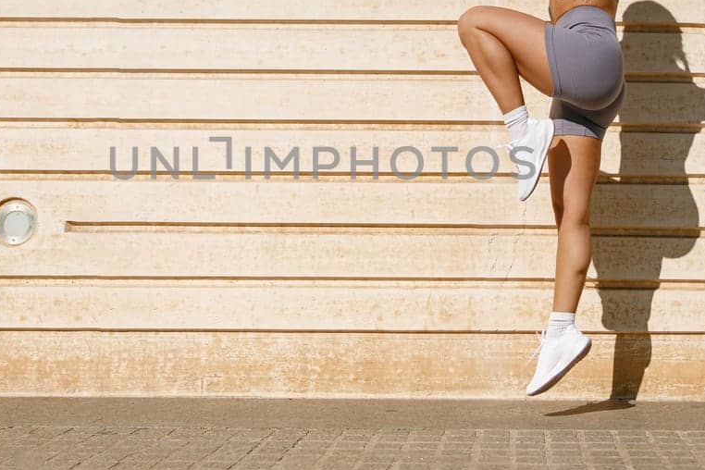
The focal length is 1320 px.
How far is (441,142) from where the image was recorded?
21.9 ft

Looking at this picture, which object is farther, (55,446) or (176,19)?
(176,19)

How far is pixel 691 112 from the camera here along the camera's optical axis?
6.68 meters

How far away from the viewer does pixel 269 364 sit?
667cm

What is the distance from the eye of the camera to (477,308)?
6.64 metres

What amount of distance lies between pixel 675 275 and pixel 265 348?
2.09 meters

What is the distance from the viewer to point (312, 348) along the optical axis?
666cm

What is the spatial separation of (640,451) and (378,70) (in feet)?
7.86

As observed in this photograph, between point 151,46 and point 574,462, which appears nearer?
point 574,462

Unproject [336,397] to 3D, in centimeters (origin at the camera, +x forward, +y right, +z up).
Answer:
(666, -8, -81)

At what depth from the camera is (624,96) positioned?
6069 millimetres

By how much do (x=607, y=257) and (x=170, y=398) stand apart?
231cm

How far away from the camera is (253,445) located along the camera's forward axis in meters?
5.45

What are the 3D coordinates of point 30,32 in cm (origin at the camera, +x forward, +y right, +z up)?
(668, -165, 104)

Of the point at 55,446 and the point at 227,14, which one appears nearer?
the point at 55,446

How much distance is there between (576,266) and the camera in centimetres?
590

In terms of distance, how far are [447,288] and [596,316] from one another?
2.48ft

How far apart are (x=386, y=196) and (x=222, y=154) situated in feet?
2.83

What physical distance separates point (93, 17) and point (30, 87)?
487 millimetres

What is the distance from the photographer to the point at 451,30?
6.67 meters

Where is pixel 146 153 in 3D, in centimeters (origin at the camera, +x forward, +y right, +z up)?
(670, -105, 42)
